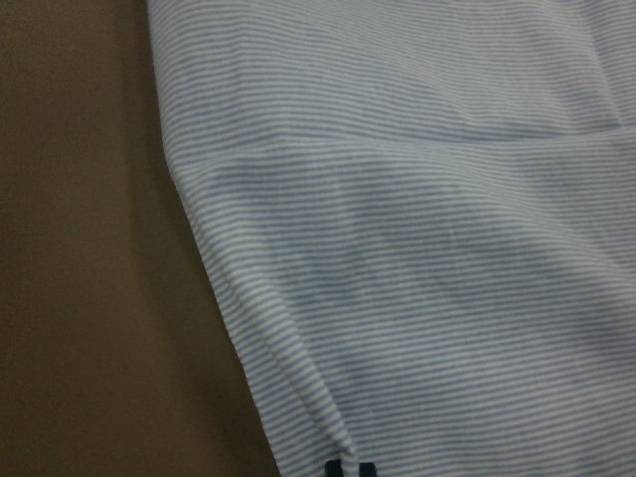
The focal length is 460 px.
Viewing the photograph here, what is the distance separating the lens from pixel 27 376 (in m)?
0.150

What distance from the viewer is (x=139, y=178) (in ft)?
0.574

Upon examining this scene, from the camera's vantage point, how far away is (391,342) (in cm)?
17.4

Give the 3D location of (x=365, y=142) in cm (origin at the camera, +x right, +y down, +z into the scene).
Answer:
(1.8, -3.9, 18.1)

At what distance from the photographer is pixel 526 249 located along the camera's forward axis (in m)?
0.193

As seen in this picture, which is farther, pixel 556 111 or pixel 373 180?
pixel 556 111

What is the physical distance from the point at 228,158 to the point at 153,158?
3.4 cm

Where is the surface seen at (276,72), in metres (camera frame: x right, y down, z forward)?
(-0.016, -0.064, 0.175)

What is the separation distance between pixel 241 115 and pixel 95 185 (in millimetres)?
60

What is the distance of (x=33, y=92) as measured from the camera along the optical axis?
0.174 m

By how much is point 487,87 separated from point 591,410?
0.148 metres

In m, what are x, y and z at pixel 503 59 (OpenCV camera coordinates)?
(0.091, -0.090, 0.228)

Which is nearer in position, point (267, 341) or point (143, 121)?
point (267, 341)

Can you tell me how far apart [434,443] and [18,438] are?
0.462 ft

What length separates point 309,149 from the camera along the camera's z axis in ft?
0.556

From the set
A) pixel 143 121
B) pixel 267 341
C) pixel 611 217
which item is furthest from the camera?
pixel 611 217

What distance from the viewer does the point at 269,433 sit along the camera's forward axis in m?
0.159

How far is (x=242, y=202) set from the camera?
0.166 m

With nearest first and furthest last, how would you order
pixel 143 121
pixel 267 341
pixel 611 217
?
pixel 267 341 → pixel 143 121 → pixel 611 217

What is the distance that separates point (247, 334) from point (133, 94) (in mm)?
105

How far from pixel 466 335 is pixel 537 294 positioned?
3.7 cm

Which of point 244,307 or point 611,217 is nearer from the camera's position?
point 244,307

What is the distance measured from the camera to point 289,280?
168 mm
